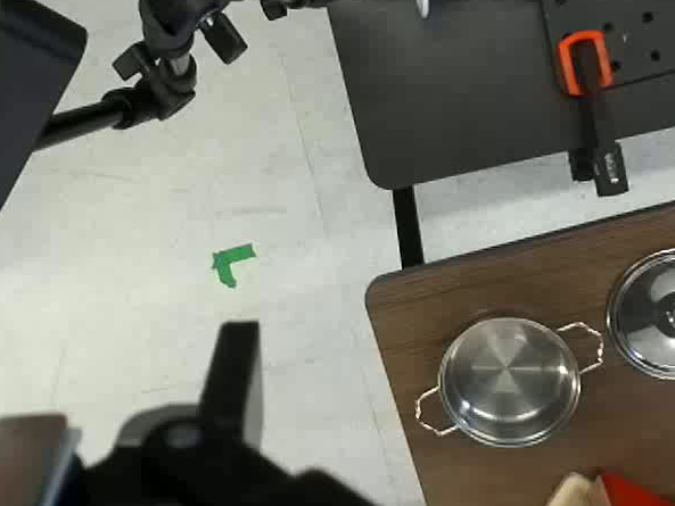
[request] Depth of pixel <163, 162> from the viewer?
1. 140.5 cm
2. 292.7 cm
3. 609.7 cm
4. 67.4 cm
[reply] 1
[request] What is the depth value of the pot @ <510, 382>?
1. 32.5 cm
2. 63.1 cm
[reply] 2
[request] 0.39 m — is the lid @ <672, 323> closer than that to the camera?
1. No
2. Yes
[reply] 1
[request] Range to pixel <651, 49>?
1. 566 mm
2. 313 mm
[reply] 1
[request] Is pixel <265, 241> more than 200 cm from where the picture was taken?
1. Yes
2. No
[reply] 2
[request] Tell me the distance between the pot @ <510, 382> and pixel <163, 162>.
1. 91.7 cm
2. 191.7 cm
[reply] 1
